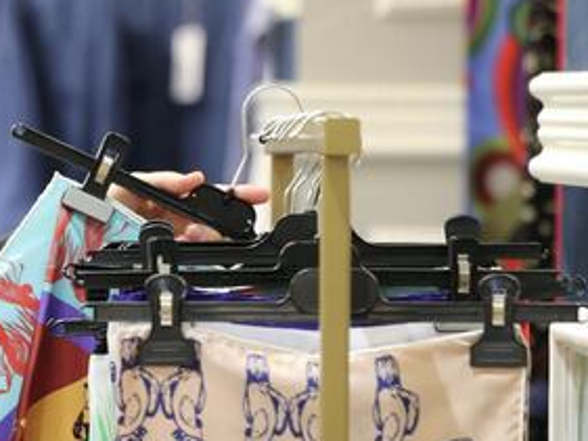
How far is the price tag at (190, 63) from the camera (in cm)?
484.7
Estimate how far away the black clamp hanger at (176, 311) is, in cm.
268.9
